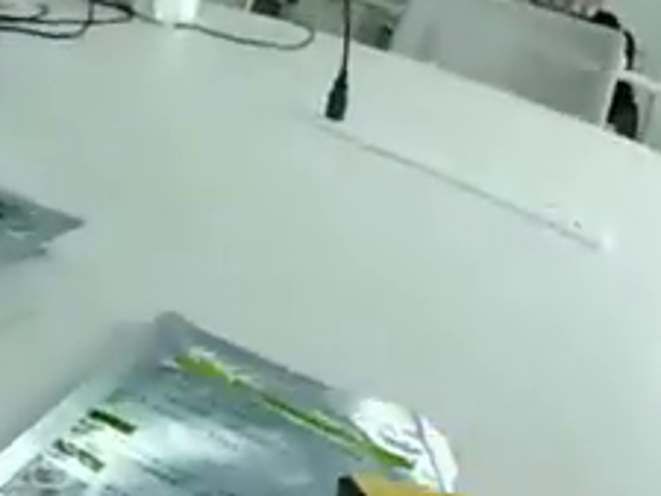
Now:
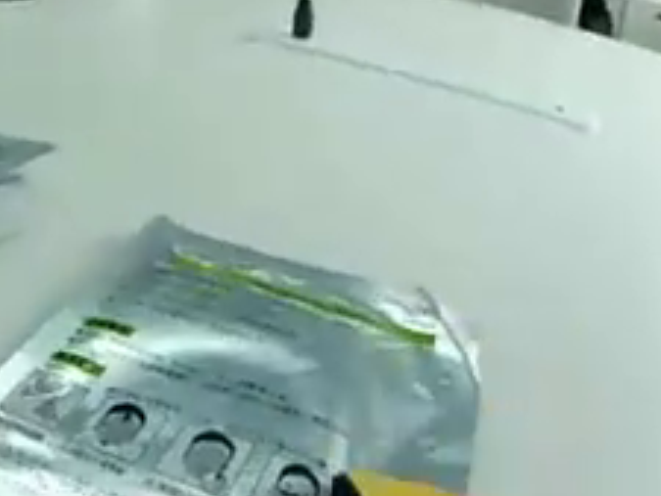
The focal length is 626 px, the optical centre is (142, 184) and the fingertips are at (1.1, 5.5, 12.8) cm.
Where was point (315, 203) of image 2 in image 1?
[323, 308]
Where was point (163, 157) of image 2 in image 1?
[182, 237]
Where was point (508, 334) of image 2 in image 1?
[494, 448]
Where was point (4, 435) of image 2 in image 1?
out of view
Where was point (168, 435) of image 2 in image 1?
out of view
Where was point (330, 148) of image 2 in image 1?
[346, 247]
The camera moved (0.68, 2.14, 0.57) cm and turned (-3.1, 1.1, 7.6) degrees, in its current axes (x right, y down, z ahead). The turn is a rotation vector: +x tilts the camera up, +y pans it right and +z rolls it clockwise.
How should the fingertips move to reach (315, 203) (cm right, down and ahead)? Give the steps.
Match in image 1: (323, 308)
Lens distortion: too large to triangulate
Depth ≈ 24.9 cm
Right of the camera ≈ 7.1 cm
Down from the camera ≈ 0.8 cm
Offset = (right, down, depth) − fingertips = (7.1, 0.8, 24.9) − (1.1, 5.5, 12.8) = (6.0, -4.7, 12.1) cm
Is that point where the fingertips would close? no
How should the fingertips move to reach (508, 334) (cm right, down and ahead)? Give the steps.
Match in image 1: (494, 448)
Lens distortion: too large to triangulate
Depth ≈ 16.8 cm
Right of the camera ≈ 11.5 cm
Down from the camera ≈ 4.7 cm
Offset = (right, down, depth) − fingertips = (11.5, 4.7, 16.8) − (1.1, 5.5, 12.8) = (10.4, -0.8, 4.0) cm
Is that point where the fingertips would close? no
